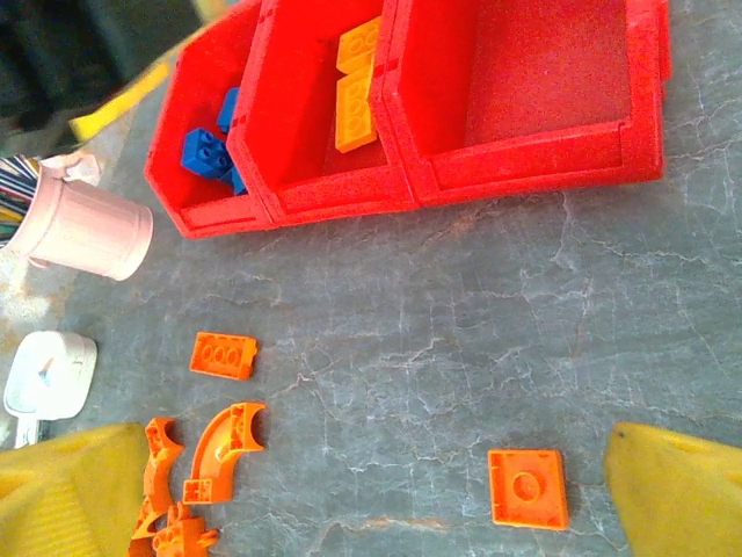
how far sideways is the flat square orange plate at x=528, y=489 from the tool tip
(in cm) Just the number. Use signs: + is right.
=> 6.9
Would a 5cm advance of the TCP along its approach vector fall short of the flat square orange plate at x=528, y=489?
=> Yes
